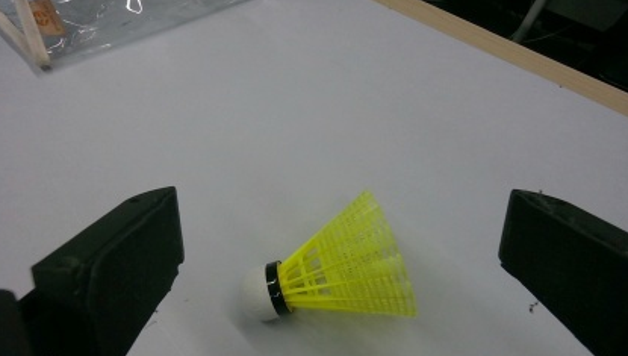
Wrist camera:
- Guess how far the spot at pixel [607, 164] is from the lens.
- approx. 255 mm
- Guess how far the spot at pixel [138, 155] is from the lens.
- approx. 229 mm
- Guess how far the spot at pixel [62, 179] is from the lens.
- approx. 212 mm
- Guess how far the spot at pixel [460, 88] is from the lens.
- approx. 300 mm
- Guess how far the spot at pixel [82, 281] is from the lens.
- approx. 53 mm
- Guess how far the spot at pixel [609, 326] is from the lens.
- approx. 64 mm
